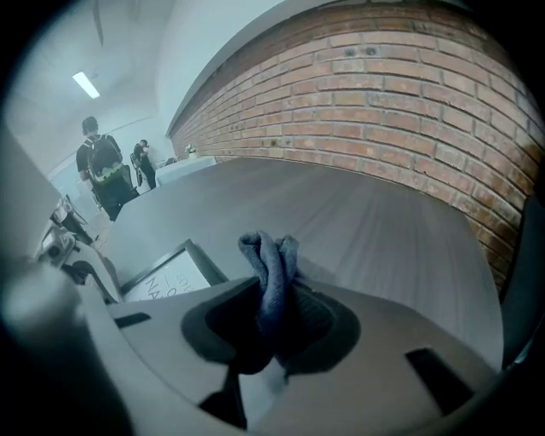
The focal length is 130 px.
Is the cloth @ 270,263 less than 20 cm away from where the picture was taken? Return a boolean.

True

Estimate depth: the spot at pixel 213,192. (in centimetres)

The z-distance from the camera to the spot at pixel 213,192 is 38.6 cm.

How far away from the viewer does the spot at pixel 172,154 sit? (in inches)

From the lens, the spot at pixel 172,154 is about 118.3 in away.

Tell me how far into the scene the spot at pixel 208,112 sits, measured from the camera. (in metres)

The spot at pixel 208,112 sits 0.945 m from the camera.

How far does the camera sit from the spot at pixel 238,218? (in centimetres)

The depth of the spot at pixel 238,218 is 25.8 cm.

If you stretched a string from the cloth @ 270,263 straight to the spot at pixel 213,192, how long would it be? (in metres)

distance from the cloth @ 270,263 to the spot at pixel 213,192 is roughly 0.361 m

